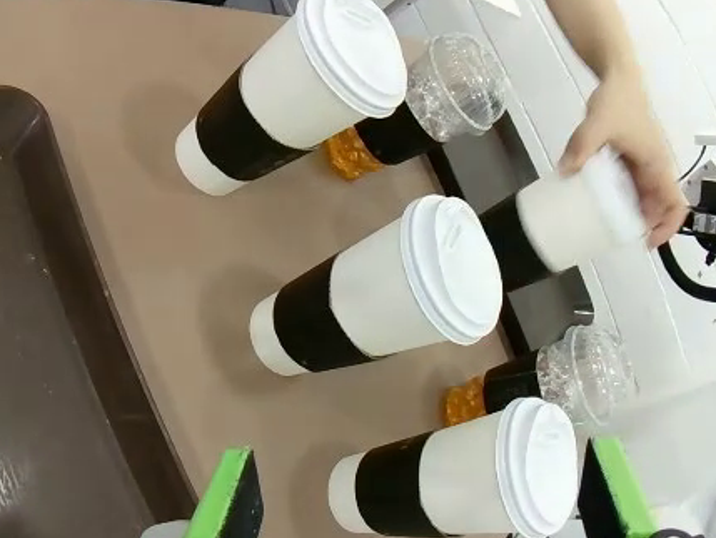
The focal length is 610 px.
Checking: how far is the point at (496, 336) from the point at (306, 244)?
Options: 938 millimeters | 521 millimeters | 290 millimeters | 1689 millimeters

290 millimeters

quick q: the point at (496, 336) under 1000 millimeters from the cam?
Options: No | Yes

Yes

Which is at less depth: the point at (443, 20) or the point at (332, 405)?
Options: the point at (443, 20) | the point at (332, 405)

the point at (332, 405)

How far away does the point at (157, 361) sit from the point where this was shot?
Options: 41 millimeters | 173 millimeters | 85 millimeters | 356 millimeters

356 millimeters

The point at (157, 361) from the point at (443, 20), distance?
Options: 2644 millimeters | 1376 millimeters

1376 millimeters

Which is closer to the camera if you compare the point at (54, 9) and the point at (306, 244)?
Options: the point at (306, 244) | the point at (54, 9)

the point at (54, 9)

depth from camera for the point at (297, 535)
Options: 386 millimeters | 832 millimeters | 179 millimeters

386 millimeters

How far do you reckon the point at (54, 9) is from the point at (297, 535)?
Options: 199 millimeters | 424 millimeters | 906 millimeters

424 millimeters

